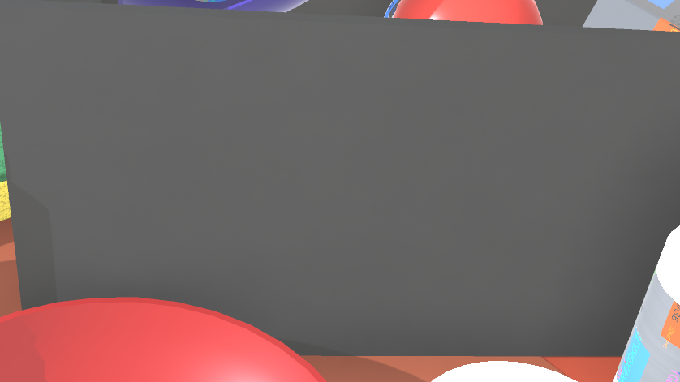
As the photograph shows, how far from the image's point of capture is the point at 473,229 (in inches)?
16.53

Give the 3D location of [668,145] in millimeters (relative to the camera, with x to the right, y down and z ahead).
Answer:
(135, -19, 404)

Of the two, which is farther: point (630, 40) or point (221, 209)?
point (221, 209)

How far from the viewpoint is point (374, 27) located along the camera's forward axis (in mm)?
359

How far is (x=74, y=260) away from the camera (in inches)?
16.08

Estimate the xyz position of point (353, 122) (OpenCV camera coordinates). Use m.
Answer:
(0.005, -0.027, 0.382)

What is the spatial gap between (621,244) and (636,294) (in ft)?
0.11

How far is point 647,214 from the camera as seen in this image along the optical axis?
425mm

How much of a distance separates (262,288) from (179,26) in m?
0.13

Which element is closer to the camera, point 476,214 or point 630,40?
point 630,40

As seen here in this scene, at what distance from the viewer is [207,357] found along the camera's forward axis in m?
0.41

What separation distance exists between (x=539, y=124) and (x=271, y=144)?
0.11m

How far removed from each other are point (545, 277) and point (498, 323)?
32 millimetres

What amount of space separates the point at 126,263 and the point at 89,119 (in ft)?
0.24

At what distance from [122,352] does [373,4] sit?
350 mm

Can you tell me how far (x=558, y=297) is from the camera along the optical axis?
449 millimetres

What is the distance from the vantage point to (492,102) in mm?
383

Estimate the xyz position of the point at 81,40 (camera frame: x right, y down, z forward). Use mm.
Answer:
(-92, -54, 350)

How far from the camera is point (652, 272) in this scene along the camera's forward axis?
0.45m

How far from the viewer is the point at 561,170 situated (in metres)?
0.41
